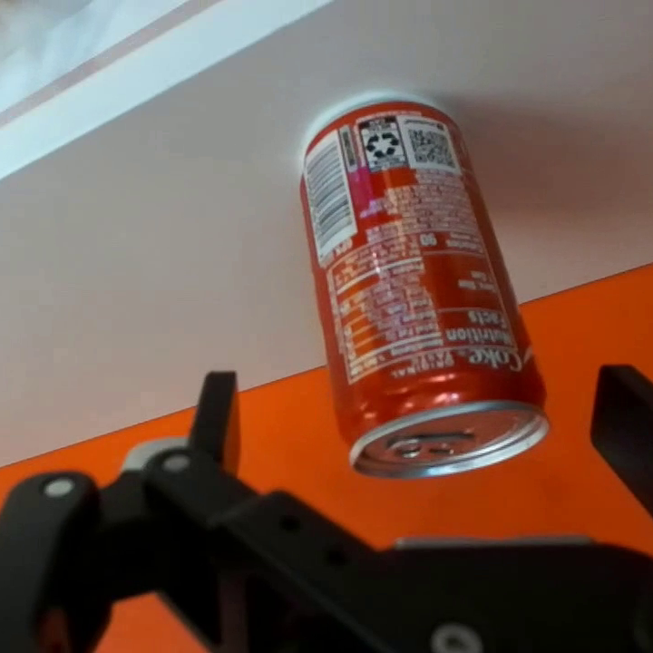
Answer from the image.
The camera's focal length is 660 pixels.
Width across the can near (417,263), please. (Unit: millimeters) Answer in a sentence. To fit around the can near (417,263), the fingers should spread 52 millimeters.
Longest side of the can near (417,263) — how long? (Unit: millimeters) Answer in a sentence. The longest side of the can near (417,263) is approximately 113 millimeters.
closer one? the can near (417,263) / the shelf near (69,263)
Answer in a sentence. Looking at the can near (417,263) and the shelf near (69,263), what sits nearer the lens is the can.
